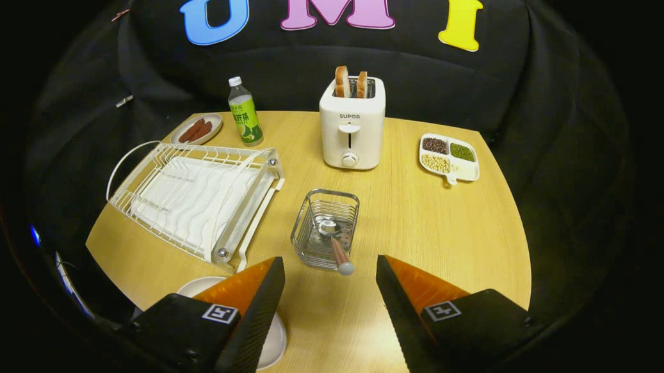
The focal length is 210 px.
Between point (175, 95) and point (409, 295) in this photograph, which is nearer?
point (409, 295)

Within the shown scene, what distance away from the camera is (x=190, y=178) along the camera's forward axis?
1.402 feet

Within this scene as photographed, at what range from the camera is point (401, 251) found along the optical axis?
29.9 centimetres

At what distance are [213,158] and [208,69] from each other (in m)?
0.46

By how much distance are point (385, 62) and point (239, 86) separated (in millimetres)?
436

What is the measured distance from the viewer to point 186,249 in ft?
0.98

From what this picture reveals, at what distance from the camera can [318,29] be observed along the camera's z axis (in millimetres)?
445

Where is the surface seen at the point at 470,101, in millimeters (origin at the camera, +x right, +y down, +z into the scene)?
(509, -349, 581)

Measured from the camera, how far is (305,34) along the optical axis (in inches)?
18.27

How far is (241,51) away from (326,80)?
0.32 meters

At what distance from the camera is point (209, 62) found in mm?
539

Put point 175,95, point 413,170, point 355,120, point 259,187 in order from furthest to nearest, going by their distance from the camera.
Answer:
1. point 175,95
2. point 413,170
3. point 259,187
4. point 355,120

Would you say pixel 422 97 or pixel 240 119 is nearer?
pixel 240 119

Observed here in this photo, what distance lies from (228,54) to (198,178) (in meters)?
0.51

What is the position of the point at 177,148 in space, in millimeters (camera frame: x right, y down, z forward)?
(-404, -109, 429)

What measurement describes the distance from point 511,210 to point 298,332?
0.47m

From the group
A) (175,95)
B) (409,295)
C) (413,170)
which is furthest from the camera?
(175,95)

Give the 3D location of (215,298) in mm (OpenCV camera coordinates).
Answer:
(-60, 67, 81)

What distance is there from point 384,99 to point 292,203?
27.9 centimetres

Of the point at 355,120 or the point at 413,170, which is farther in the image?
the point at 413,170

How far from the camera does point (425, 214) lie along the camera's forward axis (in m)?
0.34

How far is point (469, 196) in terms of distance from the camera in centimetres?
36.3

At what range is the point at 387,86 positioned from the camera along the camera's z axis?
59.1cm
